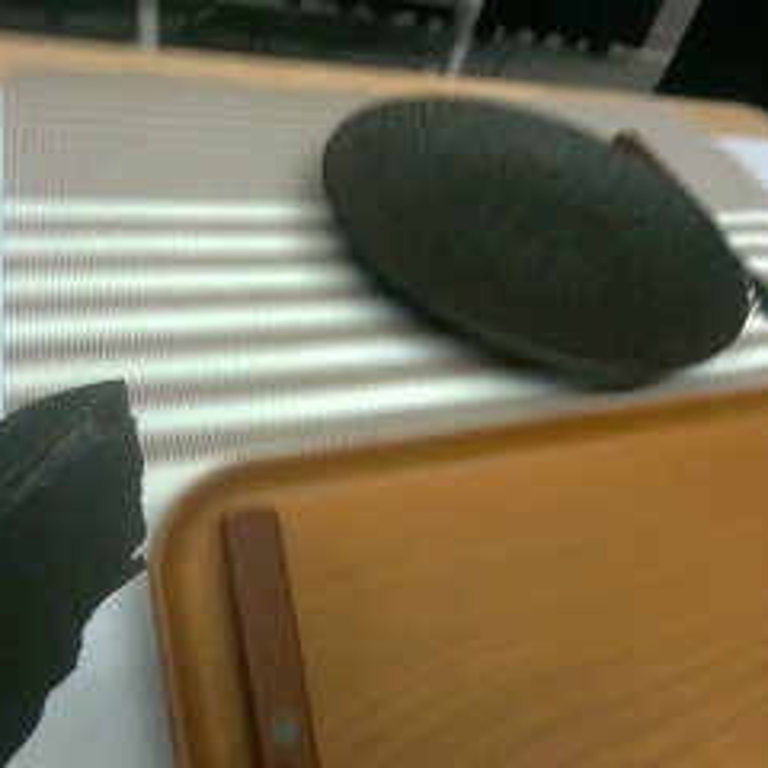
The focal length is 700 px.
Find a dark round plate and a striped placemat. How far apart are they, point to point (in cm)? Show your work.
Dark round plate: at (526, 232), depth ≈ 33.8 cm
Striped placemat: at (187, 292), depth ≈ 26.2 cm
Offset in the image plane ≈ 14.6 cm
Depth offset = 33.8 − 26.2 = 7.6 cm
Total distance = √(offset in the image plane² + depth offset²) = √(14.6² + 7.6²) = 16.5 cm
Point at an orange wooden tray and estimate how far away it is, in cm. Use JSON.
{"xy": [577, 603], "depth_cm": 21.2}
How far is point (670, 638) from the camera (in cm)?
21.3
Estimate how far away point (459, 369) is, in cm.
27.2
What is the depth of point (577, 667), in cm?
19.8
